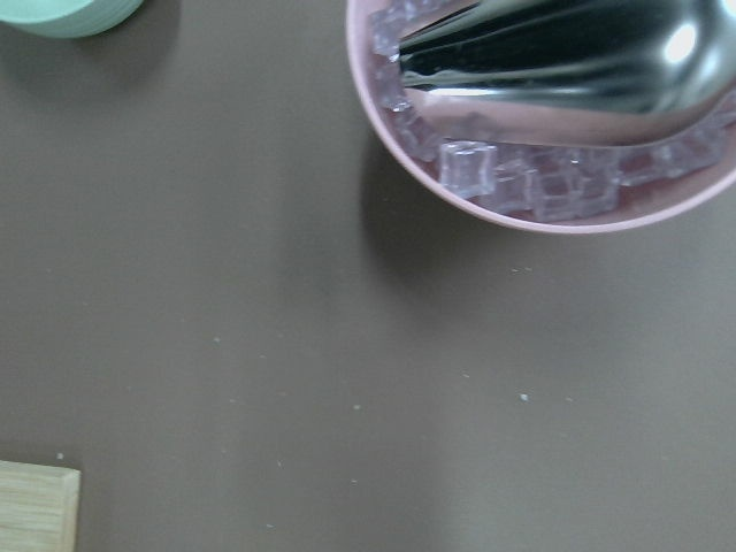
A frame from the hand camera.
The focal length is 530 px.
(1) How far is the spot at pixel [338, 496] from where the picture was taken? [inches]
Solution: 12.5
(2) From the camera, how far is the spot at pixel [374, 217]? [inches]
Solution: 12.9
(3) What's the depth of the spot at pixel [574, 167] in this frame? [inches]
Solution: 10.4
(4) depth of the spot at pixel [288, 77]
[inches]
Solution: 13.4
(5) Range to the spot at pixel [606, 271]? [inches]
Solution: 12.2
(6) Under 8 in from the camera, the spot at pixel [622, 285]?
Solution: No
